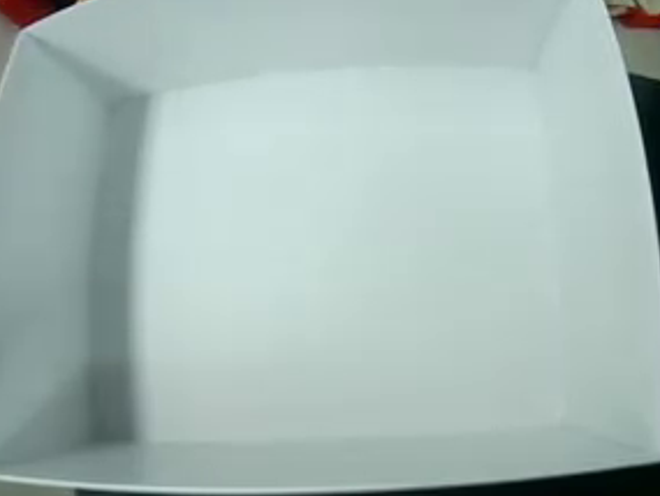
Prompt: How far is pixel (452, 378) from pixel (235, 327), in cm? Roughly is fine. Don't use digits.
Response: Sixteen centimetres.

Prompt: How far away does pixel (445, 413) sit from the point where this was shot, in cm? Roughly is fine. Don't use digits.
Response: Thirty-two centimetres.

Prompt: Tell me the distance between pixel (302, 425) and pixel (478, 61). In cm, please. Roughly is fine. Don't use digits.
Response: Thirty-two centimetres.

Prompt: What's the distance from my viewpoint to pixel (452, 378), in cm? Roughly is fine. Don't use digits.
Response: Thirty-three centimetres.

